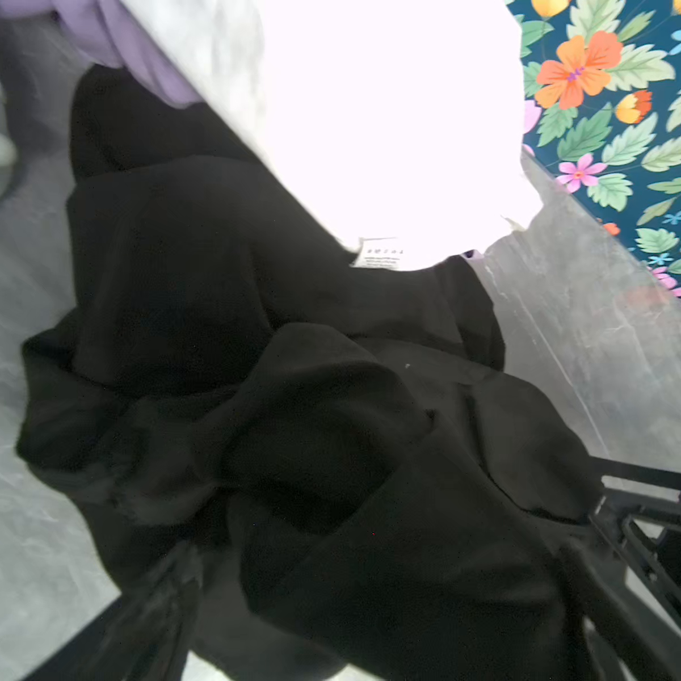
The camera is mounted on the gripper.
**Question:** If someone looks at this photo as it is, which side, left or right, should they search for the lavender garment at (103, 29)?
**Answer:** left

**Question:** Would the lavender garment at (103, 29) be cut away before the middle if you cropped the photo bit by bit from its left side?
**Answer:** yes

